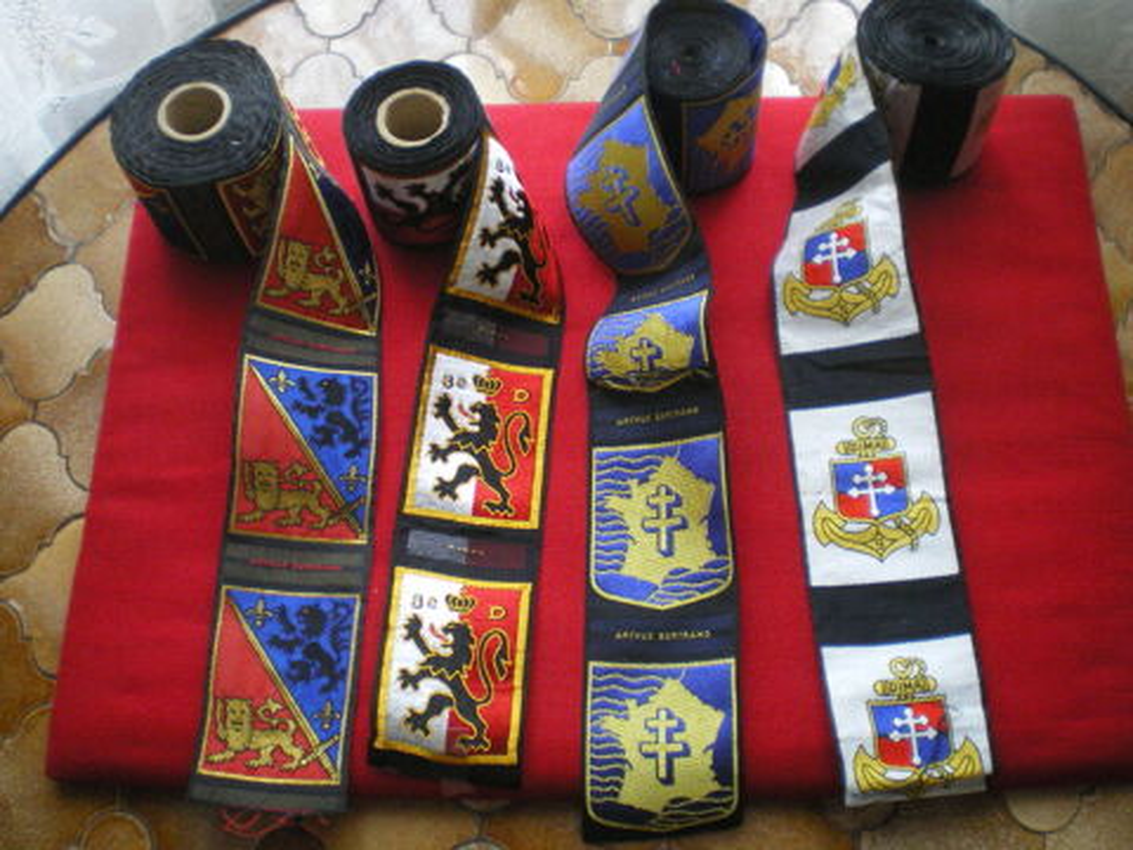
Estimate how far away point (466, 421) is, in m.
0.494
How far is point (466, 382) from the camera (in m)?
0.494
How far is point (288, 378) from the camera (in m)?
0.490
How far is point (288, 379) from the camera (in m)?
0.490
